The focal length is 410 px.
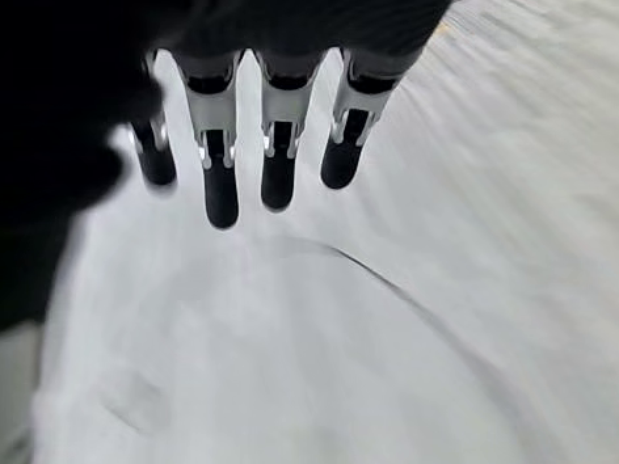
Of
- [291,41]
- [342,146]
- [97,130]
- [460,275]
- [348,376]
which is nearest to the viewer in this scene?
[97,130]

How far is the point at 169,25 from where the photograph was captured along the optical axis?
2.21 inches

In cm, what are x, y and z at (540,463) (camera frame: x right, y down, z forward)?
(9.8, 10.0, 19.0)

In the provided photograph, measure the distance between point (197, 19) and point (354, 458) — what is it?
0.203 metres

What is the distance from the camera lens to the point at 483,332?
24.4 cm

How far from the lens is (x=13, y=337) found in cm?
7.3

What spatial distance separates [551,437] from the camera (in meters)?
0.198

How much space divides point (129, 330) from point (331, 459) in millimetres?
175

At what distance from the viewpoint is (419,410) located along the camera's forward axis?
215 mm

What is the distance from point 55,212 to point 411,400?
20.6 cm

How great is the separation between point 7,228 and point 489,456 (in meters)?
0.212

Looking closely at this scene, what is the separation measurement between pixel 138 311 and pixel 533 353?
258 mm

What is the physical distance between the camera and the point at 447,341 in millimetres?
244

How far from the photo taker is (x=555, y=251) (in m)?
0.279

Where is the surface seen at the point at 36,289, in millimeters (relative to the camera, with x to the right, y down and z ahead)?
(-52, 11, 72)

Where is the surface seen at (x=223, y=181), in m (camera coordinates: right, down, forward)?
(-0.037, -0.022, 0.178)

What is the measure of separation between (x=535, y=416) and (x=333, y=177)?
14.8 centimetres

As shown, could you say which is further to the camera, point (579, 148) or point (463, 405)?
point (579, 148)

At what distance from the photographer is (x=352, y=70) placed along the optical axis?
0.121 m

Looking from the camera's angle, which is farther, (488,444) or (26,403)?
(488,444)

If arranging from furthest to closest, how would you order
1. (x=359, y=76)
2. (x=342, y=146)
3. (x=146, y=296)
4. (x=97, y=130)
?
(x=146, y=296), (x=342, y=146), (x=359, y=76), (x=97, y=130)

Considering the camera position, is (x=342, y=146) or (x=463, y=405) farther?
(x=463, y=405)

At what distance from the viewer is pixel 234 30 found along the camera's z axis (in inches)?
2.90
